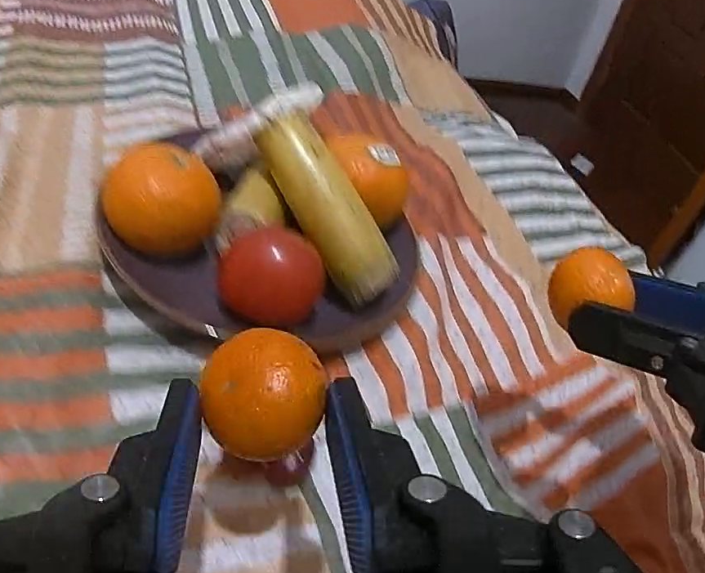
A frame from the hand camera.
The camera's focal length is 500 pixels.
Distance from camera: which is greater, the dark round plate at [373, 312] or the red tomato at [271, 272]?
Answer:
the dark round plate
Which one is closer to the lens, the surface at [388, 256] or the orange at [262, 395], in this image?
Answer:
the orange at [262, 395]
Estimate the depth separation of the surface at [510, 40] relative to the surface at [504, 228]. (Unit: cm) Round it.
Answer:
139 centimetres
